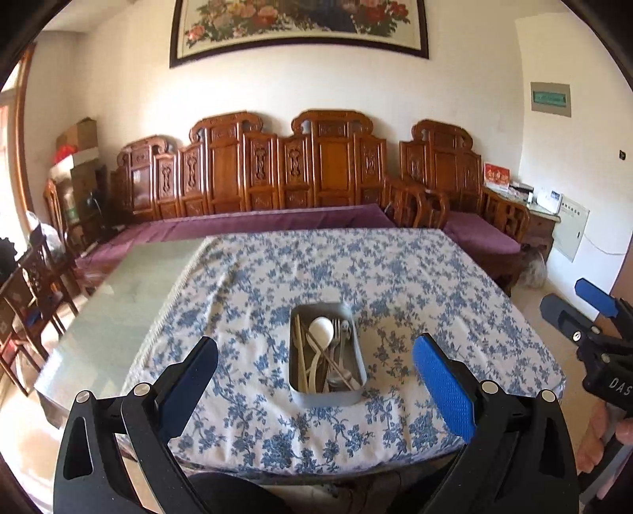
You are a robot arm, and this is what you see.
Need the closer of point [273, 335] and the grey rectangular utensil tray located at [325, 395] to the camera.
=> the grey rectangular utensil tray located at [325, 395]
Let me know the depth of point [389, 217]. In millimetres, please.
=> 1389 millimetres
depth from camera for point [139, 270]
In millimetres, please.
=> 711 millimetres
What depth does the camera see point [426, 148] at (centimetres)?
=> 140.7 centimetres
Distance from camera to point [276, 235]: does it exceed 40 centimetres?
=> yes
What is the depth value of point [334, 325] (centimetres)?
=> 50.5 centimetres
